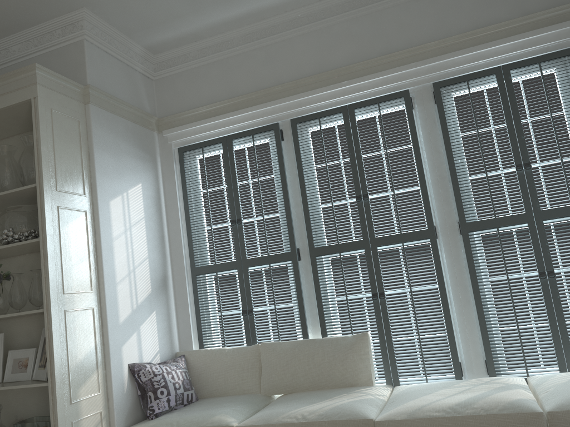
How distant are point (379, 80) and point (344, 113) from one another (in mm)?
323

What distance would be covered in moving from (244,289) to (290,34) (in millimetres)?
1938

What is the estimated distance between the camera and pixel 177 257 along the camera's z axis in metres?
3.86

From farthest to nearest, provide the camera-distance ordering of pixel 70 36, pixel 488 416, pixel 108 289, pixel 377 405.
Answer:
pixel 70 36 → pixel 108 289 → pixel 377 405 → pixel 488 416

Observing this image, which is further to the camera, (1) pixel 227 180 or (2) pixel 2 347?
(1) pixel 227 180

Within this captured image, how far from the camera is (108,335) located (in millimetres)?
3055

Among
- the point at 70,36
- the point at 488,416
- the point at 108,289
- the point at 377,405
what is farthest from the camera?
the point at 70,36

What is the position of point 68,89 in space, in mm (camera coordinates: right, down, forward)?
(-1388, -799, 3169)

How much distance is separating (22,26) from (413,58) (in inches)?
106

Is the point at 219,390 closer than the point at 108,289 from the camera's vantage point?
No

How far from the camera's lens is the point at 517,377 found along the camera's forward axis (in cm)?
290

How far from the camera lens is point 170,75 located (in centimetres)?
405

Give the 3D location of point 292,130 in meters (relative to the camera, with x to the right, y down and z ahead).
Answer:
(0.06, -0.61, 3.61)

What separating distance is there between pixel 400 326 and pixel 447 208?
836 mm

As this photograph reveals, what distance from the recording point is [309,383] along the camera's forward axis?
3.22 meters

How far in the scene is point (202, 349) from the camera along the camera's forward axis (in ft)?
11.9

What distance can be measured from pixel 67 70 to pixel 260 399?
2578 mm

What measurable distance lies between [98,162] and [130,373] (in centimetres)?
139

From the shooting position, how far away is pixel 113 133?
3.47m

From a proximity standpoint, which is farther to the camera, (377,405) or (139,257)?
(139,257)

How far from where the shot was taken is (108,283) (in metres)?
3.14

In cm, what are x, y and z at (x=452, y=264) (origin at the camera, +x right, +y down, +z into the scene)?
(109, 33, 320)

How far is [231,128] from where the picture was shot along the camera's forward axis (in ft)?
12.6
